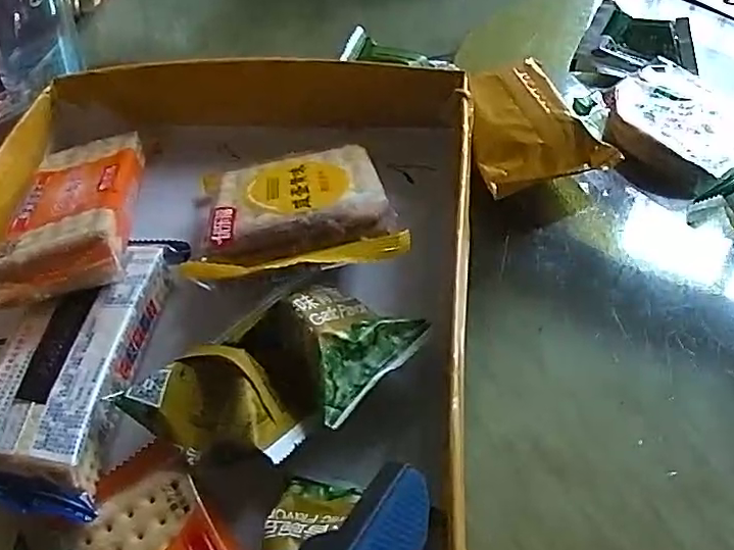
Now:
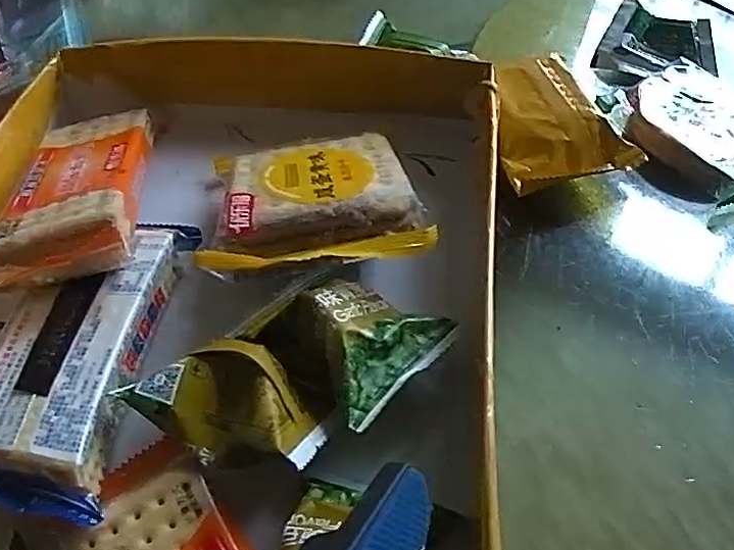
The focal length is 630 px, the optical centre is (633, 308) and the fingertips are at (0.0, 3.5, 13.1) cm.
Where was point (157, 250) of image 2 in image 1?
[148, 264]
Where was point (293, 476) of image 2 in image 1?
[275, 472]
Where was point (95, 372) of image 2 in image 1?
[89, 380]
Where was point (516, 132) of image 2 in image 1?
[492, 137]
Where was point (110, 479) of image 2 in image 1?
[106, 480]
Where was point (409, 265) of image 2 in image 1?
[388, 270]
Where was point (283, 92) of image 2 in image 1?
[269, 109]
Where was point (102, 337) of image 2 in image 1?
[96, 347]
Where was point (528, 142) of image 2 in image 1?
[504, 146]
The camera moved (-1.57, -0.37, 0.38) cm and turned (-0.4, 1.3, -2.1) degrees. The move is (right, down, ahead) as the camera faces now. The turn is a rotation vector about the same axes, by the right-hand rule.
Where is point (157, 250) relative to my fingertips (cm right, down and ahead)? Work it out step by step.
Match in image 1: (148, 264)
Lens distortion: too large to triangulate
Depth ≈ 17.2 cm
Right of the camera ≈ -16.5 cm
Down from the camera ≈ -2.0 cm
From the fingertips = (right, down, depth) - fingertips = (-16.5, -2.0, 17.2) - (0.0, 3.5, 13.1) = (-16.5, -5.5, 4.1) cm
Is that point where the fingertips would close? no
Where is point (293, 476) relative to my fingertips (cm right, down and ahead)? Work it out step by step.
Match in image 1: (275, 472)
Lens distortion: too large to triangulate
Depth ≈ 16.6 cm
Right of the camera ≈ -10.3 cm
Down from the camera ≈ 5.1 cm
From the fingertips = (right, down, depth) - fingertips = (-10.3, 5.1, 16.6) - (0.0, 3.5, 13.1) = (-10.3, 1.6, 3.5) cm
Is that point where the fingertips would close? no
